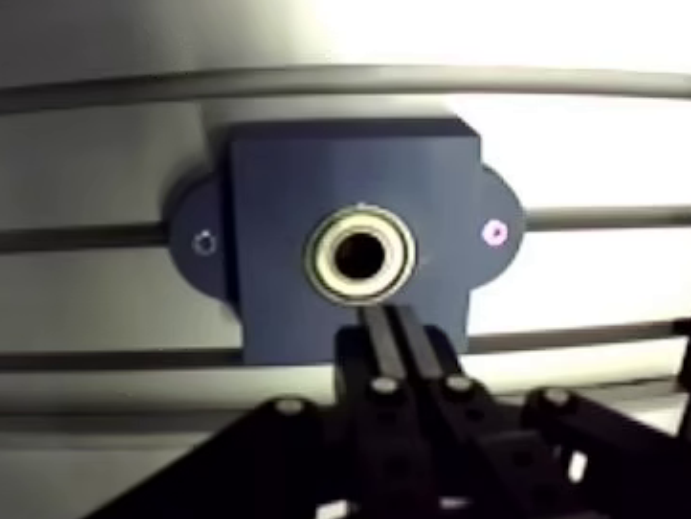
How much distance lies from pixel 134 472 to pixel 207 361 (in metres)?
0.054

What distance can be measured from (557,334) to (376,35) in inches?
5.42

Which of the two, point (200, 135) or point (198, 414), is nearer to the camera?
point (200, 135)

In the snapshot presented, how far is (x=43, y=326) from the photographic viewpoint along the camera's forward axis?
249 mm

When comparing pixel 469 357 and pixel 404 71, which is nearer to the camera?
pixel 404 71

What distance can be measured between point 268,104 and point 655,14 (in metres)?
0.137

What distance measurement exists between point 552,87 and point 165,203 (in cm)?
13.7

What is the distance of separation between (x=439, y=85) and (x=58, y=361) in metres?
0.171

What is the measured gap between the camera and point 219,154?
0.231 meters

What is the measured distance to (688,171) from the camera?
10.02 inches

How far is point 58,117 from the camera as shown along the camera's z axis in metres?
0.219

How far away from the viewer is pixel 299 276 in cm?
22.7

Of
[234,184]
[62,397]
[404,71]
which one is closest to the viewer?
[234,184]

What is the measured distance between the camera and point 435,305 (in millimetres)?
237

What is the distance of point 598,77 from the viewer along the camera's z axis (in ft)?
0.793

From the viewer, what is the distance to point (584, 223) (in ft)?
0.864

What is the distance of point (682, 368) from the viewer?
0.981 feet

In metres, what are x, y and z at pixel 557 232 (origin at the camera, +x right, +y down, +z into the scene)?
(0.077, -0.010, 0.259)

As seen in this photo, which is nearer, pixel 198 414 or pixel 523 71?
pixel 523 71

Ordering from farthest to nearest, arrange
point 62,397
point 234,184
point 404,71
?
point 62,397, point 404,71, point 234,184

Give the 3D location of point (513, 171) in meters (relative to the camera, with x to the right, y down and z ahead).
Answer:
(0.058, -0.030, 0.247)

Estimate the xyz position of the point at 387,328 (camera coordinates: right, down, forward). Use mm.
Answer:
(10, 15, 166)

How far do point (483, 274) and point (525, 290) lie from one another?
0.096ft
